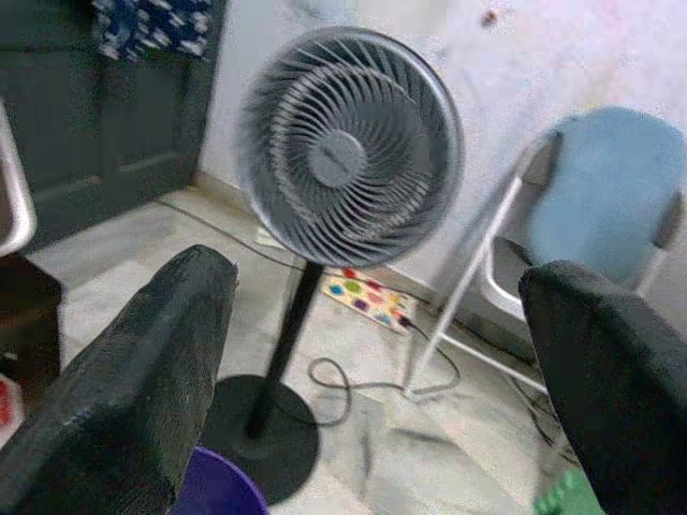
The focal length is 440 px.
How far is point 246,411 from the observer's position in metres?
0.932

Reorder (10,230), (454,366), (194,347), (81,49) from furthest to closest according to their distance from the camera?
(454,366) > (81,49) > (10,230) > (194,347)

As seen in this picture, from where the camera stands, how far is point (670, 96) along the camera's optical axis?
3.525 feet

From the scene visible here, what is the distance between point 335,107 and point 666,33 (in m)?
1.034

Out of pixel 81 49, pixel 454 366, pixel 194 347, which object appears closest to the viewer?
pixel 194 347

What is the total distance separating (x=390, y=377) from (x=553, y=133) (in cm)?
79.3

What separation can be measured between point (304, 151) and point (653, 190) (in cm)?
96.8

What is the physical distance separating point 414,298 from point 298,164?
1050mm

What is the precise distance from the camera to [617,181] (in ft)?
3.439

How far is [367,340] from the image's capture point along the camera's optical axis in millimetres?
1255

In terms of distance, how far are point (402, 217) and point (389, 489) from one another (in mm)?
702

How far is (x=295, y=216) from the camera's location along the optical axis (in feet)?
1.742

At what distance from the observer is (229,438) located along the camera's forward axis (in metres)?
0.876

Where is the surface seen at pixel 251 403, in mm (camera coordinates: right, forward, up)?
(-202, 951, -339)

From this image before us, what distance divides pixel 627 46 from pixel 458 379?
0.982m

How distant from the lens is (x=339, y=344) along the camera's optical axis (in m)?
1.208

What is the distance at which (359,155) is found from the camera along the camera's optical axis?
47.4 centimetres

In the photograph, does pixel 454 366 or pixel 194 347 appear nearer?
pixel 194 347

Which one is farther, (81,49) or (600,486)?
(81,49)

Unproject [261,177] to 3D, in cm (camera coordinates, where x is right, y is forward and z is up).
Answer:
(-10.0, 52.9, 9.2)

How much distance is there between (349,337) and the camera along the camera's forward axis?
1244mm

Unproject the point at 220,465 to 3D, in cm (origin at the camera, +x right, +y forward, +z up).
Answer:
(-16.1, 56.3, -28.2)

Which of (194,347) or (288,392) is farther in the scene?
(288,392)
